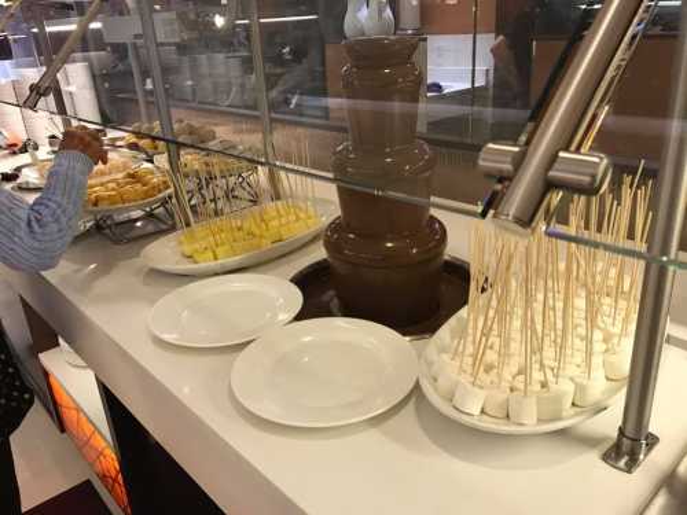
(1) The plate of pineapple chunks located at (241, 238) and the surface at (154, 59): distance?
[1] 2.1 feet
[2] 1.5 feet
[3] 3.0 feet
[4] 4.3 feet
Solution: [2] 1.5 feet
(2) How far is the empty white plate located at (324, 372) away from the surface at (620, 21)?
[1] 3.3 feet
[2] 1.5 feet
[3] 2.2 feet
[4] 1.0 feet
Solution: [3] 2.2 feet
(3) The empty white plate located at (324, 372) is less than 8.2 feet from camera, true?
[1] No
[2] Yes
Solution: [2] Yes
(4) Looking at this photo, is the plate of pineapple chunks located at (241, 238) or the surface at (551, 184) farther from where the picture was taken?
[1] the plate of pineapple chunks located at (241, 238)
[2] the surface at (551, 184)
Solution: [1] the plate of pineapple chunks located at (241, 238)
